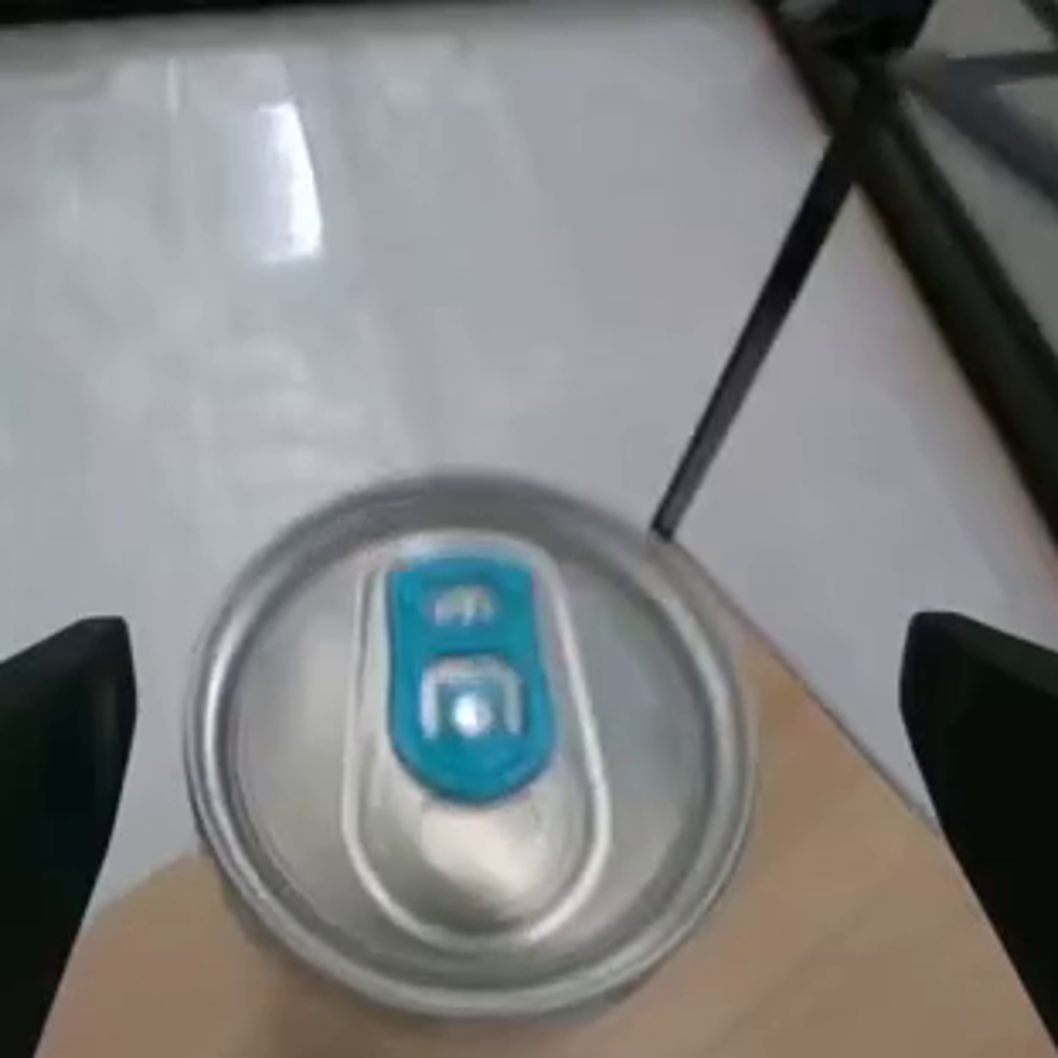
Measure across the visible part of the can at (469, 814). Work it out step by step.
Actual span ≈ 5.1 cm
Endpoints: (469, 477), (469, 1018)
Span in pixels = 1018 − 477 = 541 px
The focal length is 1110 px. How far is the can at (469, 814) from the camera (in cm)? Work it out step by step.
Depth = focal length × actual span / span in pixels = 1110 × 5.1 / 541 = 10.5 cm
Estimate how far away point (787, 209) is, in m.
0.393
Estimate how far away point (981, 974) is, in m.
0.217
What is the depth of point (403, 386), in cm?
34.4
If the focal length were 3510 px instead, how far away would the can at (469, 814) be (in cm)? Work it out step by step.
Depth = focal length × actual span / span in pixels = 3510 × 5.1 / 541 = 33.1 cm
